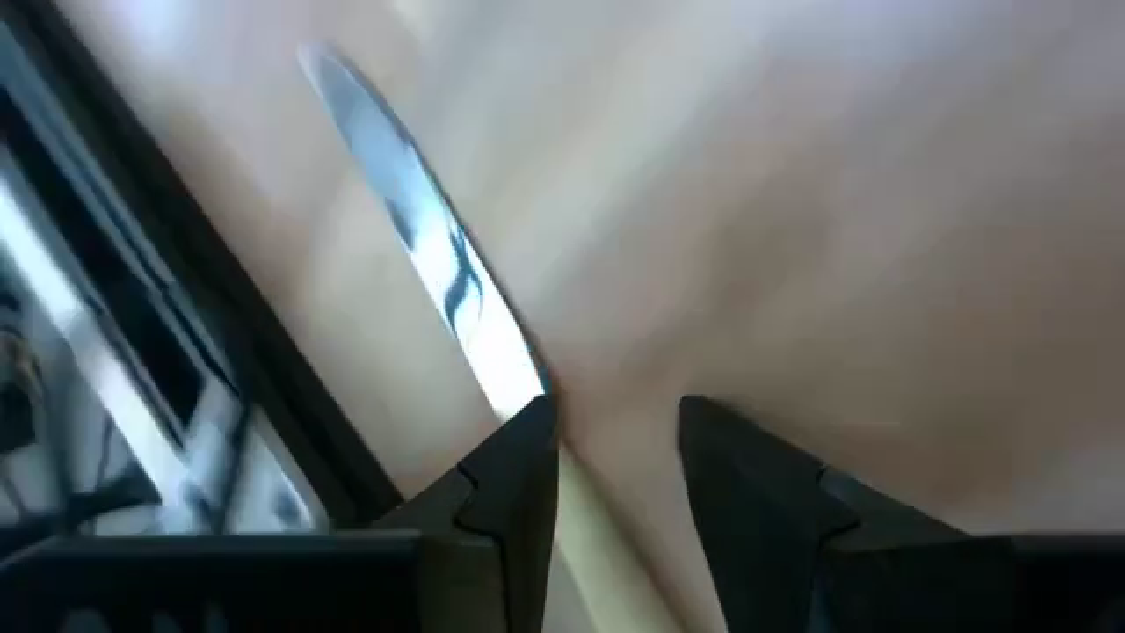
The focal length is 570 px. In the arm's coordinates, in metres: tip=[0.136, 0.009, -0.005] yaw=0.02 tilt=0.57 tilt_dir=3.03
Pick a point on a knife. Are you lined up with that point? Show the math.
Knife: pixel (422, 264)
Going straight down, the gripper lands at: (643, 403)
Offset right in the image ≈ -0.059 m
Offset up in the image ≈ 0.024 m
Image right, in the arm's axes = (cos(yaw), sin(yaw)) = (cos(0.02), sin(0.02)) = (1.000, 0.020)
Image up, in the arm's axes = (-sin(yaw), cos(yaw)) = (-0.020, 1.000)
Move = offset right × image right + offset up × image up = -0.059 × (1.000, 0.020) + 0.024 × (-0.020, 1.000) = (-0.059, 0.023) m
Target = tip + move = (0.136, 0.009) + (-0.059, 0.023) = (0.077, 0.032) m
Distance to move = √((-0.059)² + 0.023²) = 0.063 m
Lined up (within 0.02 m)? 0.063 ≥ 0.02, so no
